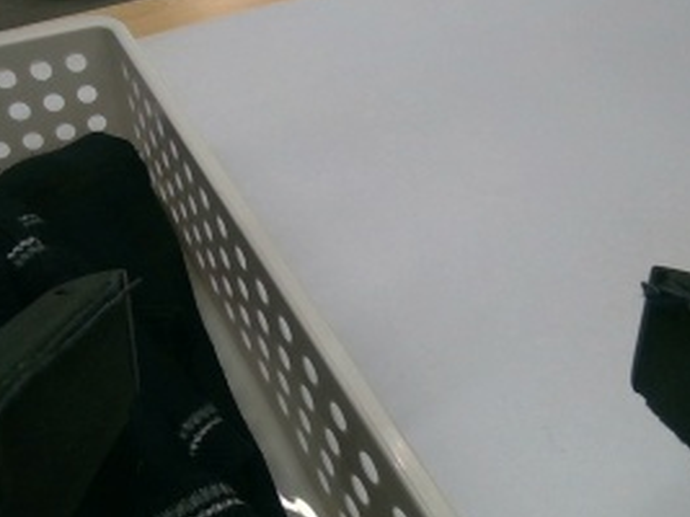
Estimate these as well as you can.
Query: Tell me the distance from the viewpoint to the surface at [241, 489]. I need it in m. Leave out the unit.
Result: 0.159
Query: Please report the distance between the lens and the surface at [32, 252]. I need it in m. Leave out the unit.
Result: 0.193
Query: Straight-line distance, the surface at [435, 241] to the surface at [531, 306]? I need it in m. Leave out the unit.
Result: 0.055
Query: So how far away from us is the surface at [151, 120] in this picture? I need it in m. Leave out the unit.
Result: 0.223
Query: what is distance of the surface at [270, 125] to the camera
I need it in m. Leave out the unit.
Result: 0.332
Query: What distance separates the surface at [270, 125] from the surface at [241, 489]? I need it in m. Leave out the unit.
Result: 0.226
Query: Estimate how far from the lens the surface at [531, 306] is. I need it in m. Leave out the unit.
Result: 0.259
